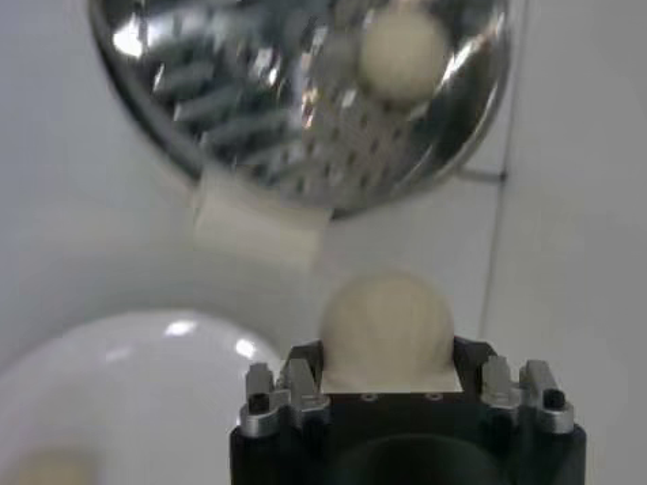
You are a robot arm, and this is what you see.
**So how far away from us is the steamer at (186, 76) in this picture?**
32.5 centimeters

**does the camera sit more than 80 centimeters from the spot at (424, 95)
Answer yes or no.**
no

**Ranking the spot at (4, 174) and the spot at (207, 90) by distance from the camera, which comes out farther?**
the spot at (4, 174)

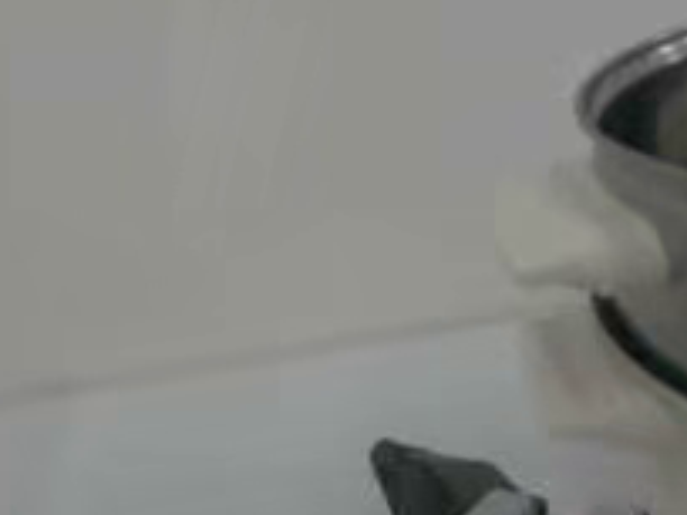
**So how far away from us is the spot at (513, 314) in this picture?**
76.4 centimeters

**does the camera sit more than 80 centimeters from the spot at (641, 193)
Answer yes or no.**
no

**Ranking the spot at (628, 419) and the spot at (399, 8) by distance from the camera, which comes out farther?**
the spot at (399, 8)

